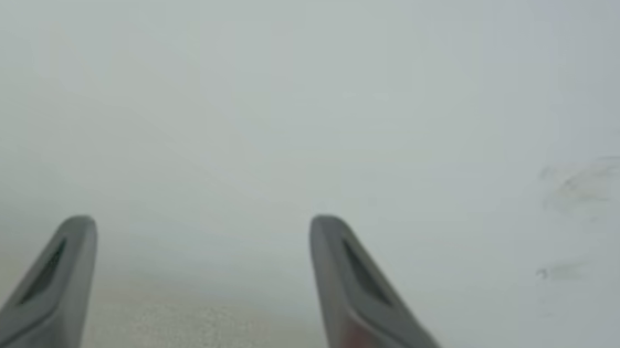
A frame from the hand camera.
If you stretched a string from the point at (527, 175) straight to the point at (145, 109), how long would it be? Give it in millimetres. Digits only.
370

If you stretched a string from the point at (297, 235) straight to the point at (498, 150), how long would it be? Give it in millimetres. Digits only.
205

If you stretched a string from the point at (580, 108) straight to the point at (67, 97), how long would it be? Give it in millimetres. Digits only.
480

Could you check if the point at (96, 86) is closer to the camera than 200 mm? Answer yes or no.
No.

is the camera less than 220 mm away from the point at (498, 150)
Answer yes or no.
No.

